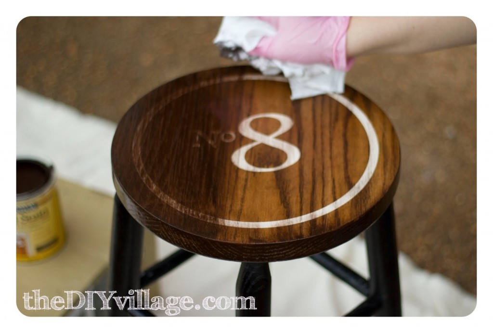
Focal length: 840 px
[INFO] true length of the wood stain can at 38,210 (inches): 4.8
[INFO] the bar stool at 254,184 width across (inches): 11.0
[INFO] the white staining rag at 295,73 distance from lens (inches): 35.8
